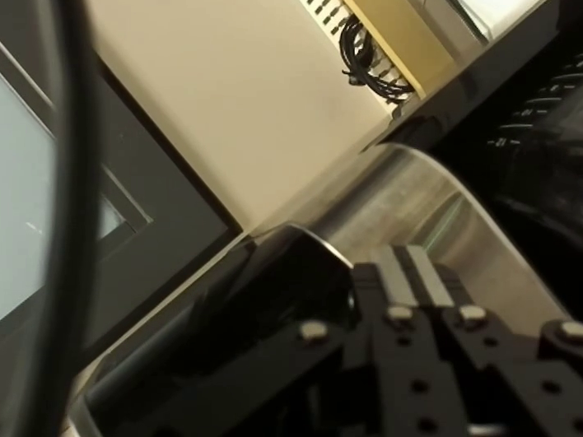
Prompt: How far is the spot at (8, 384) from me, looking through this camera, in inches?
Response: Maybe 19.7 in.

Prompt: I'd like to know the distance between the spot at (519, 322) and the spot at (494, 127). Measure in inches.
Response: Somewhere around 3.9 in.

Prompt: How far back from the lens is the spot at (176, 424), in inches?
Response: 3.7 in.

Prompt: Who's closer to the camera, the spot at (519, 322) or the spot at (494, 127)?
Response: It looks like the spot at (519, 322) is nearer.

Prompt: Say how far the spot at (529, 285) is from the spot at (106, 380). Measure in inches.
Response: Around 5.1 in.

